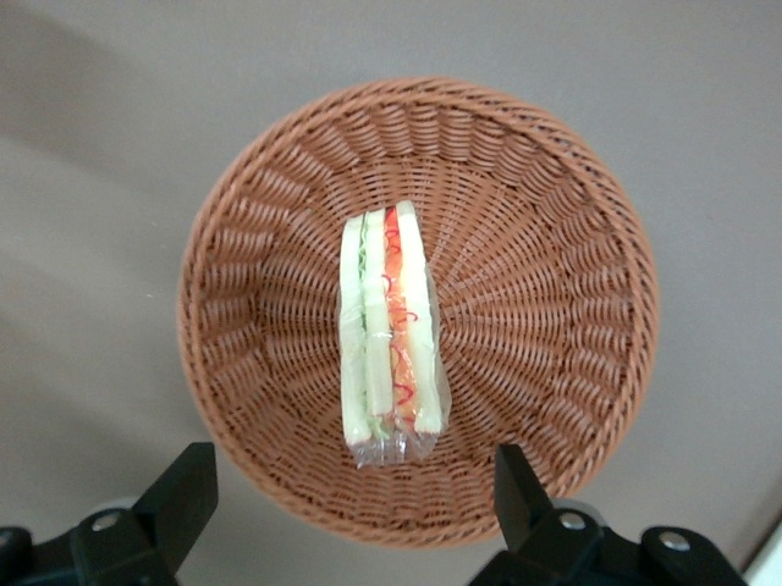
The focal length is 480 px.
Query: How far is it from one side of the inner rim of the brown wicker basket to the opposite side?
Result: About 0.27 meters
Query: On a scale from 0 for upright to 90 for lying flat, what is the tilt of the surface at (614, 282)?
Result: About 28°
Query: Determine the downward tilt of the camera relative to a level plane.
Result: About 82°
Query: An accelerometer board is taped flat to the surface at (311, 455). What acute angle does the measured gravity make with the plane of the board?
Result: About 33°
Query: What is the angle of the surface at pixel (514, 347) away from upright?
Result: About 85°
